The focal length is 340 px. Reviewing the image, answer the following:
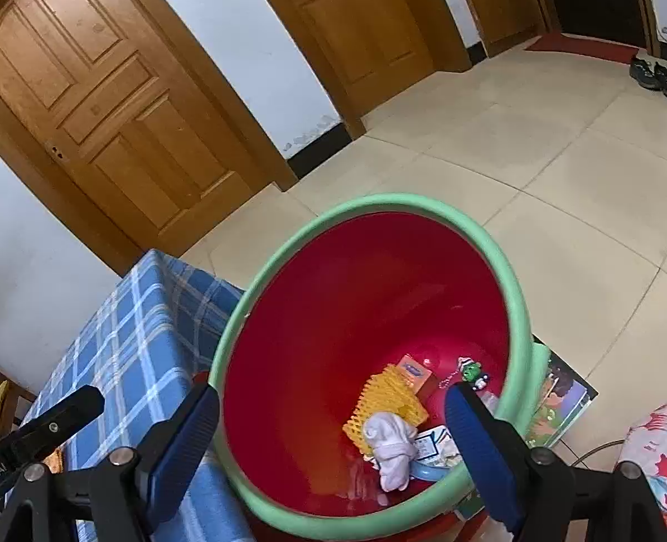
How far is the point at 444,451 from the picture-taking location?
325mm

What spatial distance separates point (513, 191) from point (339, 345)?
889mm

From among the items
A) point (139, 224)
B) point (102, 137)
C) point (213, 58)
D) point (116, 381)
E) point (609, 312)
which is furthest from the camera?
point (139, 224)

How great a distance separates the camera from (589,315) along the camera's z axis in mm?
611

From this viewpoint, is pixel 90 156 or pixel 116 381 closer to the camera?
pixel 116 381

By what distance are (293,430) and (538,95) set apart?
171.6 centimetres

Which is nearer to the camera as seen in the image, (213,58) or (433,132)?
(213,58)

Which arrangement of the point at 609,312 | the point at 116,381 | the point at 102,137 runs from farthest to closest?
the point at 102,137 → the point at 609,312 → the point at 116,381

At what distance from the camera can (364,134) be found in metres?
1.694

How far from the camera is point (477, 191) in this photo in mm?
1044

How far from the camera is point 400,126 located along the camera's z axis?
1582 mm

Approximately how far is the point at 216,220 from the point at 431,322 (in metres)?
1.631

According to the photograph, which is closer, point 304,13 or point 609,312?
point 609,312

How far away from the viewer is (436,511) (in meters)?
0.136

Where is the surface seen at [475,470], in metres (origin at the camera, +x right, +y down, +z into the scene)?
(0.041, 0.056, 0.080)

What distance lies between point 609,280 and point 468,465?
82.8 centimetres

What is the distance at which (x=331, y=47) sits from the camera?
1582mm

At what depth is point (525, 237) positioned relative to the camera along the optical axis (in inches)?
32.99

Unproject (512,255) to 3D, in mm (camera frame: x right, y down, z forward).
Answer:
(477, -48, 825)

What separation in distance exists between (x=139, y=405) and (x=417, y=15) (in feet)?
7.527

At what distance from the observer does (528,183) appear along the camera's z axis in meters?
0.954

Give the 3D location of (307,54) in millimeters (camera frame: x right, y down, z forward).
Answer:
(-120, -1018, 1376)

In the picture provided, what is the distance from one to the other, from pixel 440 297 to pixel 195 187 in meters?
1.638
